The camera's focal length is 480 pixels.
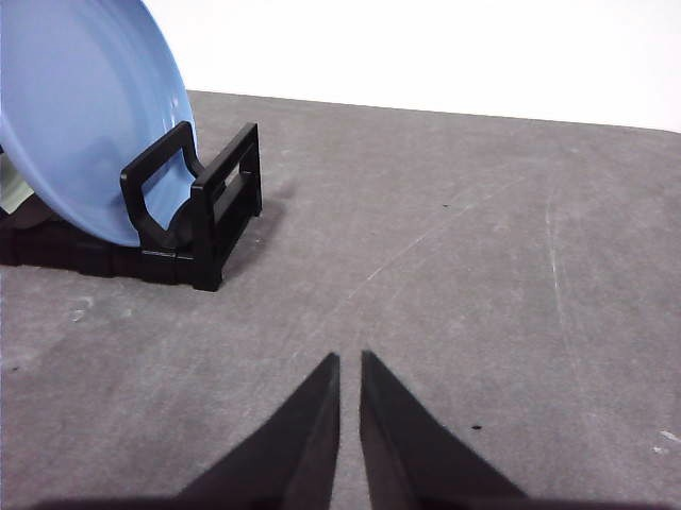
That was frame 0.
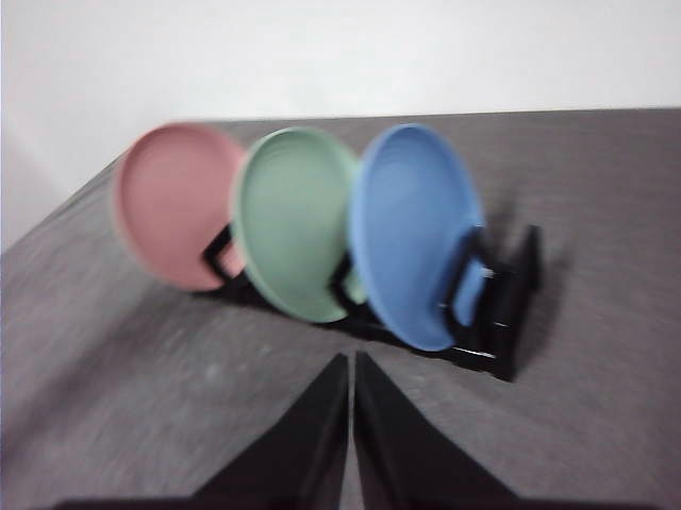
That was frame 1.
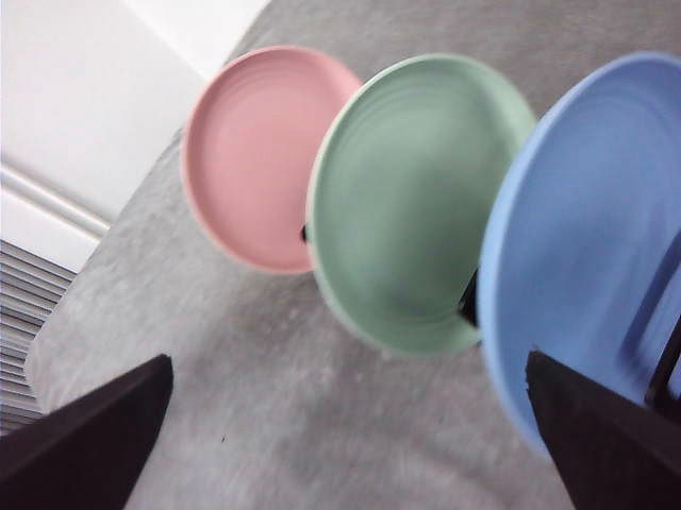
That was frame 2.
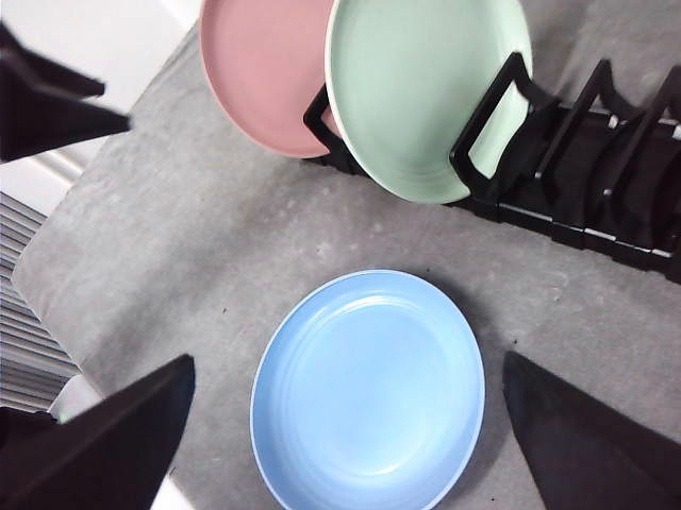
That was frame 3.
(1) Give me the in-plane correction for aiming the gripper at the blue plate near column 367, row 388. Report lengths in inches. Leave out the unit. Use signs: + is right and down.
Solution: [+0.6, +6.7]
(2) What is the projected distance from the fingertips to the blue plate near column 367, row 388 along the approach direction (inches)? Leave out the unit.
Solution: 8.5
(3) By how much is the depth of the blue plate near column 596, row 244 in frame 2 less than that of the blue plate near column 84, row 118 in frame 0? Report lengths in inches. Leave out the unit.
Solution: 2.5
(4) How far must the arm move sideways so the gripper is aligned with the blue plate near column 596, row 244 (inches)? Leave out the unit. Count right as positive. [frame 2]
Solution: +5.2
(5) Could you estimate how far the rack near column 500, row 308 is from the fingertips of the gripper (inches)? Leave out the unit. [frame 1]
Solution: 11.3
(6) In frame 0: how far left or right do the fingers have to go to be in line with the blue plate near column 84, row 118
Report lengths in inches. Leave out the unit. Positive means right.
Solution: -7.0
